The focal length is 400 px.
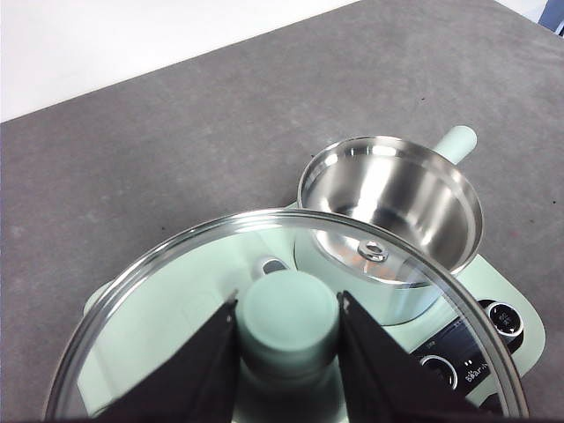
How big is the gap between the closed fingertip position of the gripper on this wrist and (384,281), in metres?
0.157

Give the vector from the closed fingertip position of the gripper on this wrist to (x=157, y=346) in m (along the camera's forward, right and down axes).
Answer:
(0.033, -0.052, 0.023)

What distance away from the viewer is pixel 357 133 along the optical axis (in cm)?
59.2

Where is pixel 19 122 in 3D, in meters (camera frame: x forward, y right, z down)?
(0.566, -0.379, -0.126)

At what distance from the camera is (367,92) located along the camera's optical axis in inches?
25.55

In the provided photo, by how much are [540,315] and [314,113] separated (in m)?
0.395

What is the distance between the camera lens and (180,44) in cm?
64.8

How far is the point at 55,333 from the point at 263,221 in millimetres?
329

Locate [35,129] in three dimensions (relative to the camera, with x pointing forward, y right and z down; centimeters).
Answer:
(56.0, -35.2, -11.4)

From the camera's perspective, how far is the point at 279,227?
18.5cm

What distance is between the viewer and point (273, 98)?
628 mm

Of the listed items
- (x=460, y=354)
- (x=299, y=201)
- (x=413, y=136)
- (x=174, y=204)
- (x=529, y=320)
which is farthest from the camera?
(x=413, y=136)

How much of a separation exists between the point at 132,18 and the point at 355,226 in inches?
21.32

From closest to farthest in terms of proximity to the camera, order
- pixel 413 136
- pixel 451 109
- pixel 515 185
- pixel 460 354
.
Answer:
pixel 460 354
pixel 515 185
pixel 413 136
pixel 451 109

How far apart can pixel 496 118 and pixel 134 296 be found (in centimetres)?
63.0

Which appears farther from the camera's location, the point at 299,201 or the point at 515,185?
the point at 515,185

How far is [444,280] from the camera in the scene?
0.535 ft

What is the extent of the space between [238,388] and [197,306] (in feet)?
0.199

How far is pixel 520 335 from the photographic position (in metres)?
0.361

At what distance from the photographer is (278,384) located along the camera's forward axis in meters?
0.106

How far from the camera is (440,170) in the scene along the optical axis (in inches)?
14.36

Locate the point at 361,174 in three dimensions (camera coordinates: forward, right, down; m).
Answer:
(0.391, 0.071, -0.037)

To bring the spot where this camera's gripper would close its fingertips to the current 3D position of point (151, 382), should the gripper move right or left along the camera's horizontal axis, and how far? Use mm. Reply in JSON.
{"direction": "left", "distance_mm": 28}

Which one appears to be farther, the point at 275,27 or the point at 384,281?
the point at 275,27

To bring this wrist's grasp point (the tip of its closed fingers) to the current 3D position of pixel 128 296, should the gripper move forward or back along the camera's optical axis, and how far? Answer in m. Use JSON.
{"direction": "forward", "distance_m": 0.035}

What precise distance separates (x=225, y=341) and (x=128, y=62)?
0.626 meters
